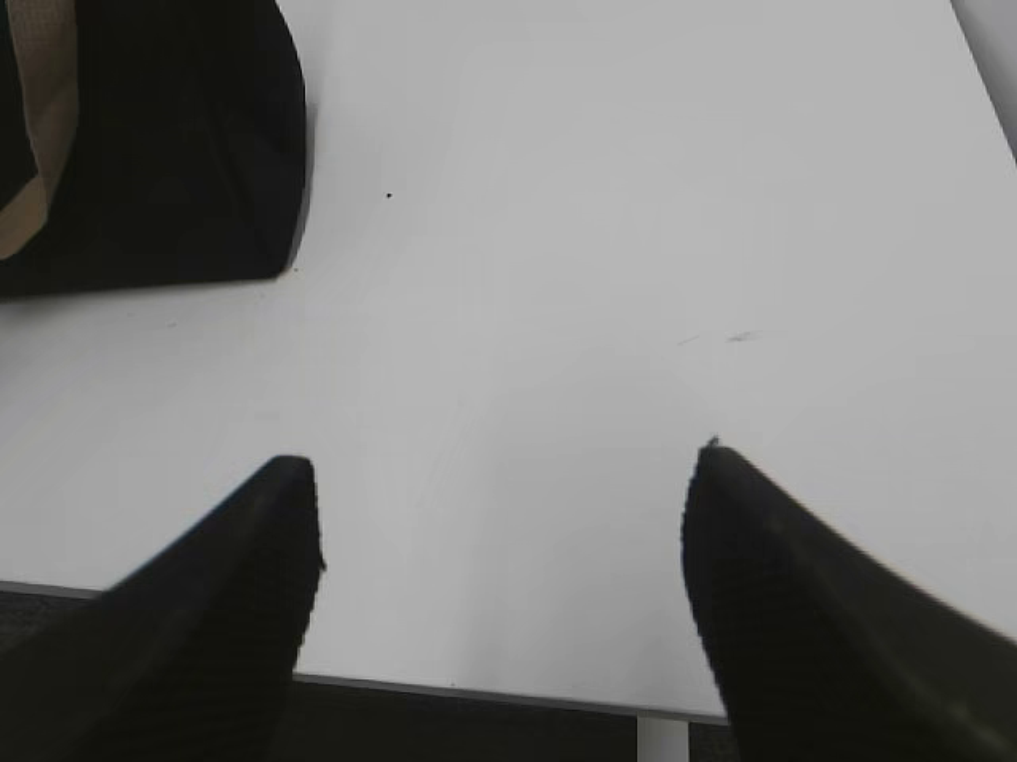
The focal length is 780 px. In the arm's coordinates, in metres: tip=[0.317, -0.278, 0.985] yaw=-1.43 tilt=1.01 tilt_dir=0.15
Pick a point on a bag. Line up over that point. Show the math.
Bag: at (177, 143)
Where the gripper would land: (504, 730)
Offset right in the picture ≈ -0.148 m
Offset up in the picture ≈ 0.239 m
Picture right, in the arm's axes = (cos(yaw), sin(yaw)) = (cos(-1.43), sin(-1.43)) = (0.140, -0.990)
Picture up, in the arm's axes = (-sin(yaw), cos(yaw)) = (0.990, 0.140)
Move = offset right · picture right + offset up · picture up = -0.148 · (0.140, -0.990) + 0.239 · (0.990, 0.140) = (0.216, 0.180) m
Target = tip + move = (0.317, -0.278) + (0.216, 0.180) = (0.533, -0.098) m
Length of the move = √(0.216² + 0.180²) = 0.281 m
Already lined up (within 0.02 m)? 0.281 ≥ 0.02, so no
